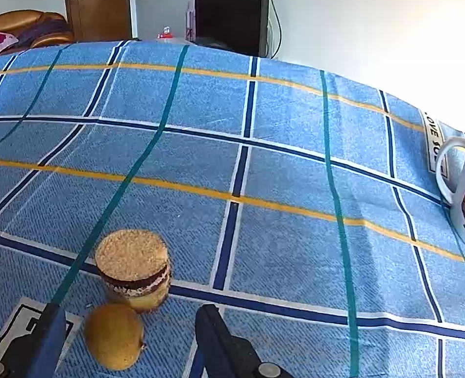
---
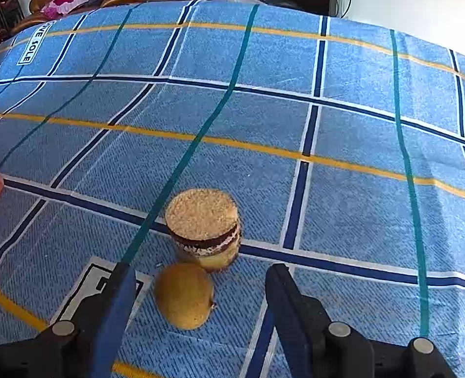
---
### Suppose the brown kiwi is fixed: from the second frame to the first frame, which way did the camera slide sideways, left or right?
Right

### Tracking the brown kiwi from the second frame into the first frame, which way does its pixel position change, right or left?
Left

